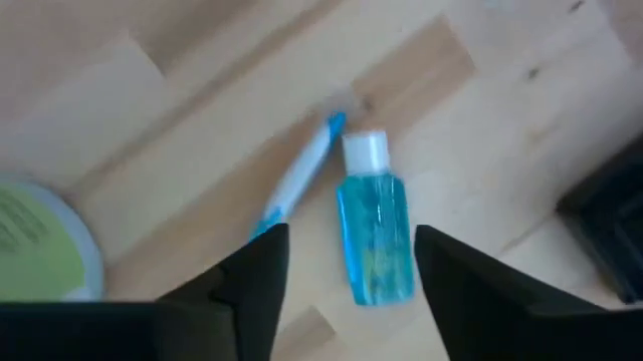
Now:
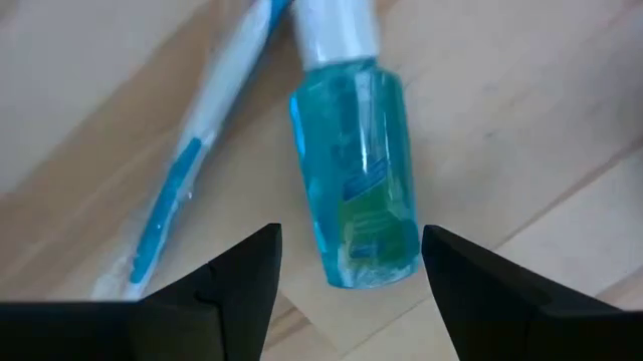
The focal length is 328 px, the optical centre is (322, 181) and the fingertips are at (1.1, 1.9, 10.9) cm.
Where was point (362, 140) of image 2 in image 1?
[379, 216]
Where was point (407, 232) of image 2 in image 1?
[409, 268]
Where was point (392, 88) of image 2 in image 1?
[398, 185]
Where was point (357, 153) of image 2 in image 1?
[377, 223]
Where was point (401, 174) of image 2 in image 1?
[404, 237]
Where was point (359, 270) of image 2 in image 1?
[376, 293]
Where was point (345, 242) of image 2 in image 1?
[368, 275]
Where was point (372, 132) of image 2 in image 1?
[385, 211]
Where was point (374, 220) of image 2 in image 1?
[387, 262]
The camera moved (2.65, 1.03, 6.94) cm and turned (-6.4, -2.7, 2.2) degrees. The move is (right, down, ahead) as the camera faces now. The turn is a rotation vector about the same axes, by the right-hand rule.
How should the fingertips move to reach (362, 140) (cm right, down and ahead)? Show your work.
Same point in image 1: (379, 216)
Lens distortion: small
Corrected for the turn = (379, 216) rotated by (6.4, 2.7, -2.2) degrees = (395, 177)
Parallax in y = 177 - 140 = 37 px
Pixels from centre = 177 - 181 = -4 px
Depth = (focal length * move down - pixels from centre * move ahead) / parallax = (328 * 1.03 - (-4) * 6.94) / 37 = (337.84 - (-27.76)) / 37 = 365.6 / 37 = 9.9 cm
Right of the camera = (x - centre x) * depth / focal length = (362 - 322) * 9.9 / 328 = 1.2 cm
Down from the camera = (y - centre y) * depth / focal length = (140 - 181) * 9.9 / 328 = -1.2 cm
From the fingertips = (right, down, depth) - fingertips = (1.2, -1.2, 9.9) - (1.1, 1.9, 10.9) = (0.1, -3.1, -1.0) cm
Would the fingertips close on that exact spot? no
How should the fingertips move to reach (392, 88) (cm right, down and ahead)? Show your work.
Same point in image 1: (398, 185)
Lens distortion: small
Corrected for the turn = (398, 185) rotated by (6.4, 2.7, -2.2) degrees = (414, 145)
Parallax in y = 145 - 88 = 57 px
Pixels from centre = 145 - 181 = -36 px
Depth = (focal length * move down - pixels from centre * move ahead) / parallax = (328 * 1.03 - (-36) * 6.94) / 57 = (337.84 - (-249.84)) / 57 = 587.68 / 57 = 10.3 cm
Right of the camera = (x - centre x) * depth / focal length = (392 - 322) * 10.3 / 328 = 2.2 cm
Down from the camera = (y - centre y) * depth / focal length = (88 - 181) * 10.3 / 328 = -2.9 cm
From the fingertips = (right, down, depth) - fingertips = (2.2, -2.9, 10.3) - (1.1, 1.9, 10.9) = (1.1, -4.8, -0.6) cm
Would the fingertips close on that exact spot? no
